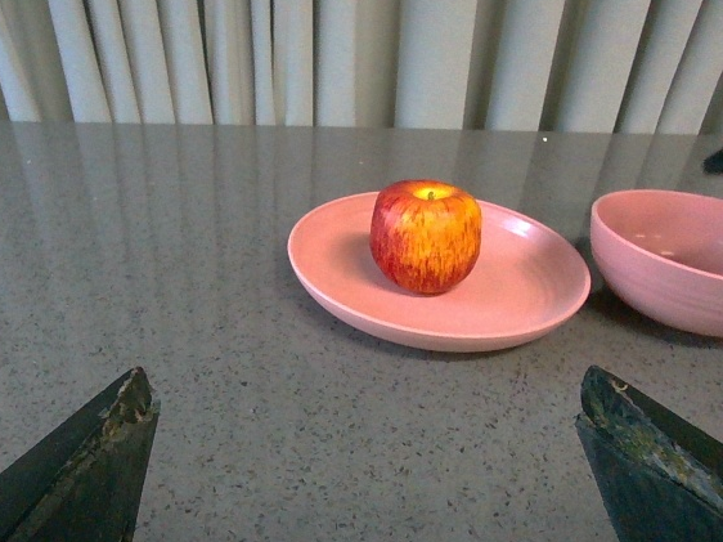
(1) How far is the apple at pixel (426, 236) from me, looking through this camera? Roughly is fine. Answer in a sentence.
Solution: The estimated depth of the apple at pixel (426, 236) from the camera is 30 centimeters.
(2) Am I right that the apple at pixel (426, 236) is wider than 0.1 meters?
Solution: nope
